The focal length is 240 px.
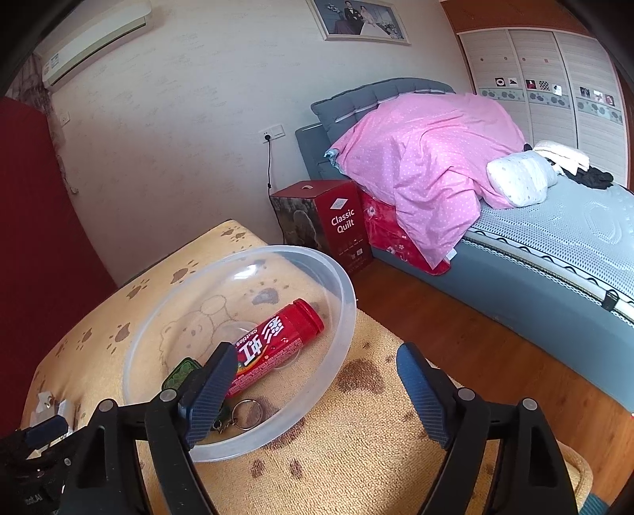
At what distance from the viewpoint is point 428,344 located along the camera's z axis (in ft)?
3.002

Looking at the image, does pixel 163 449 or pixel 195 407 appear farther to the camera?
pixel 195 407

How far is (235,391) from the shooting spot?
6.02 inches

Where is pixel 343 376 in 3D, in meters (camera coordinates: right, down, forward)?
(0.017, 0.067, 0.158)

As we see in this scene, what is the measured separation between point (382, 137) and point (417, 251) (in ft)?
1.878

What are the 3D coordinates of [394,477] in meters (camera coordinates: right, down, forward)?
(0.040, 0.105, 0.094)

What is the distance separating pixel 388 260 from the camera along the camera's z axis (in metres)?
1.343

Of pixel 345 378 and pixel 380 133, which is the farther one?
pixel 380 133

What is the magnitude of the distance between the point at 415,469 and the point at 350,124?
168.1cm

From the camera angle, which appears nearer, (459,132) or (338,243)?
(459,132)

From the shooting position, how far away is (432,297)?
1103 millimetres

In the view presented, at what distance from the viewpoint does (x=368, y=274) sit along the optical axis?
1.391 metres

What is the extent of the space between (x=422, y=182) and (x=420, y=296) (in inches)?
21.78

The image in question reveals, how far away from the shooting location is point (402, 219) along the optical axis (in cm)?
103.5

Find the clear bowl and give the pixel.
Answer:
(341, 285)

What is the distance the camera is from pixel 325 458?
0.114 meters

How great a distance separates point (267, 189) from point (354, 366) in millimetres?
1564

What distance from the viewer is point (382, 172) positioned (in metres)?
1.056
